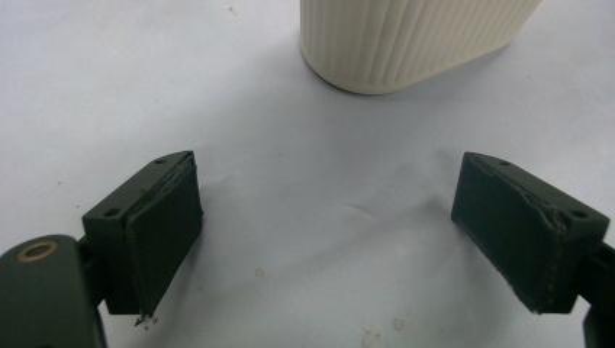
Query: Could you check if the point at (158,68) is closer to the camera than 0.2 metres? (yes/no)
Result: Yes.
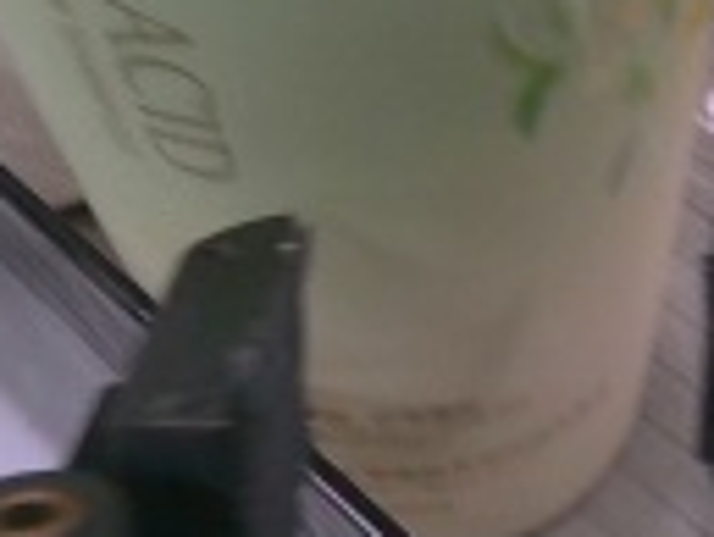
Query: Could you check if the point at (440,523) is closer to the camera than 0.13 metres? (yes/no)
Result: No.
